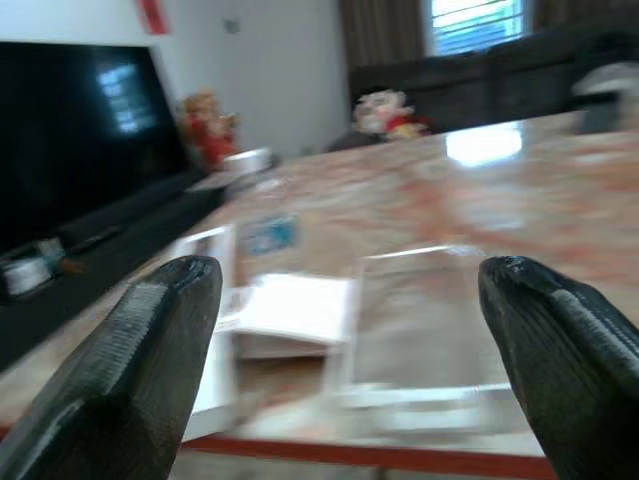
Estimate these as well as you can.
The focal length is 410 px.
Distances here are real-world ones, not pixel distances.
A straight line from the point at <412, 269> to the point at <284, 390> would be eighteen centimetres long.
The camera sees the point at <274, 366> at a depth of thirty centimetres.
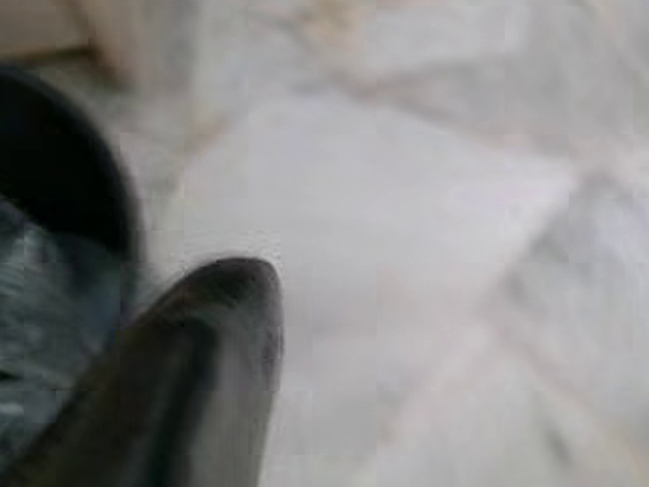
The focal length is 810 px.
A straight line from the point at <567, 213> to the point at <579, 53> would be eighteen centimetres long.
The camera sees the point at <633, 5> at a depth of eighty-five centimetres.
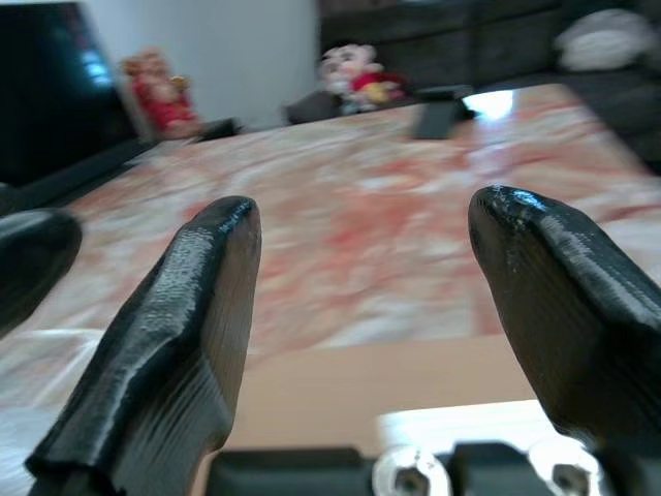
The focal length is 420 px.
A straight line from the point at <51, 264> to the point at <497, 140> would be fifty-six centimetres long.
The camera sees the point at <307, 190> at a depth of fifty-six centimetres.
